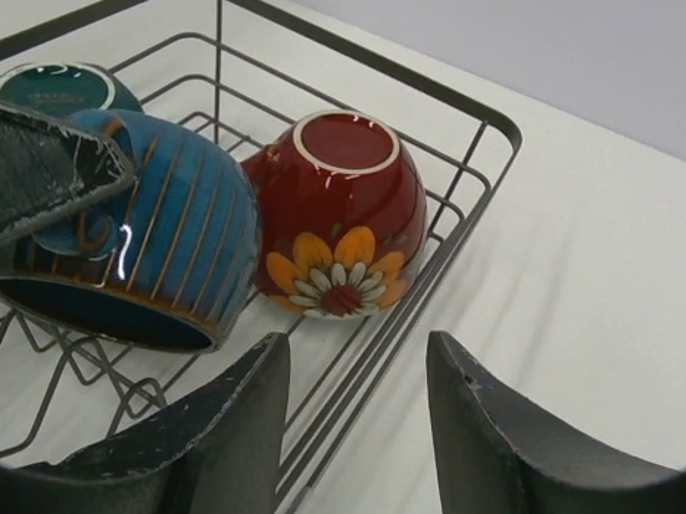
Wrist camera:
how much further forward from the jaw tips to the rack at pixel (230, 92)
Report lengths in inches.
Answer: Around 12.2 inches forward.
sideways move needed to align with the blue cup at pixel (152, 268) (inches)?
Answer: It comes to 2.3 inches to the left.
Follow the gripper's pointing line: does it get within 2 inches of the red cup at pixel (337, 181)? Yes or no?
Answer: No
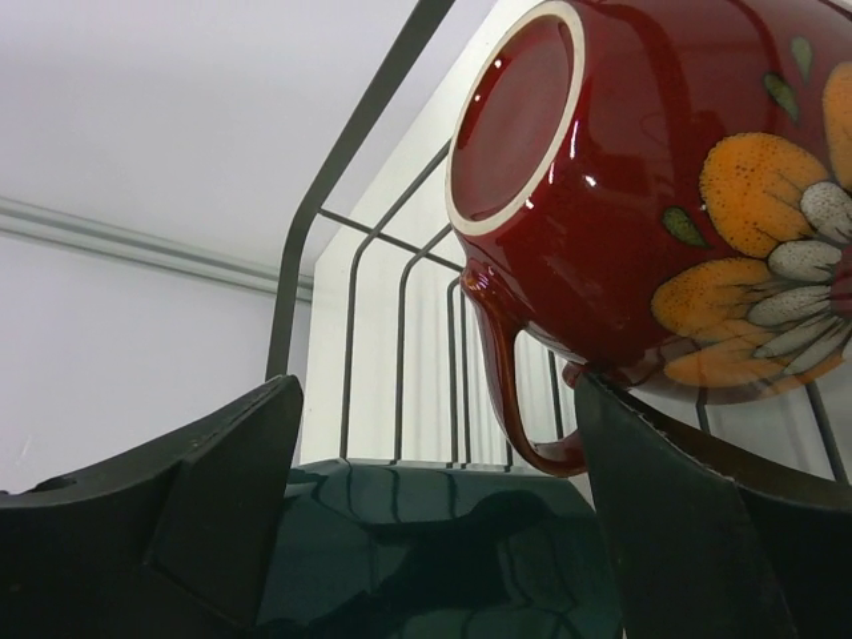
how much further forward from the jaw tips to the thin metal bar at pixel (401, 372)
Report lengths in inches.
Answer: Around 4.8 inches forward.
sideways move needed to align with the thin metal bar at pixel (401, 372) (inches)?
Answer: It comes to 0.9 inches to the left.
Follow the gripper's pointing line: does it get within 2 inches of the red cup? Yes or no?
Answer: No
